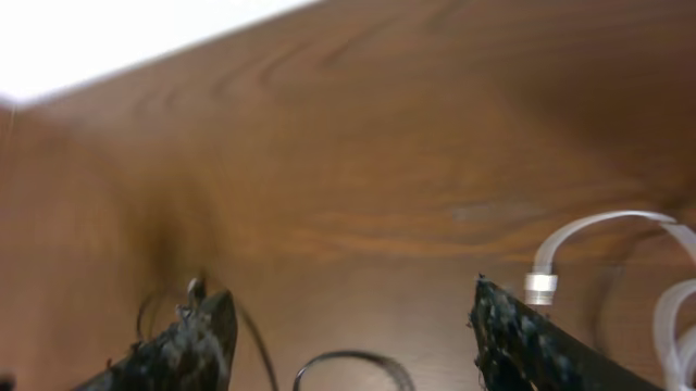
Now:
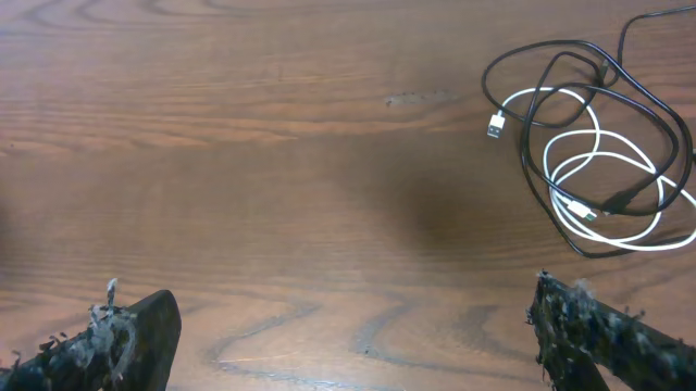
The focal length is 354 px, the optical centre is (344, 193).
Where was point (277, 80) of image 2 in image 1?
[329, 183]
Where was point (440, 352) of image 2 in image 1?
out of view
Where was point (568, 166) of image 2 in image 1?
out of view
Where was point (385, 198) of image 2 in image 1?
[441, 343]
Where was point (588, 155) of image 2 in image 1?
out of view
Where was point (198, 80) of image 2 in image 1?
[259, 182]
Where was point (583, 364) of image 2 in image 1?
on the gripper
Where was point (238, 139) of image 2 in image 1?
[295, 253]
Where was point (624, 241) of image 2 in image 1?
out of view
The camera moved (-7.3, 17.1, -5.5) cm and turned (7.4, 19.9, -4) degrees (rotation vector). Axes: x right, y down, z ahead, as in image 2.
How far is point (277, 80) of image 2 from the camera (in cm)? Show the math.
Match in image 1: (329, 183)
Lens distortion: small
With the camera's turn undone = (329, 183) rotated by (-7.4, -19.9, 4) degrees = (197, 225)
Parallax in y = 225 - 80 = 145 px
Pixels from centre = 225 - 193 = 32 px
Depth = (focal length × move down - pixels from centre × move ahead) / parallax = (354 × 17.1 - 32 × (-5.5)) / 145 = (6053.4 - (-176)) / 145 = 6229.4 / 145 = 43.0 cm
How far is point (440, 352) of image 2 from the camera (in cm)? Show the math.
Match in image 1: out of view, so can't triangulate
Depth ≈ 30.0 cm
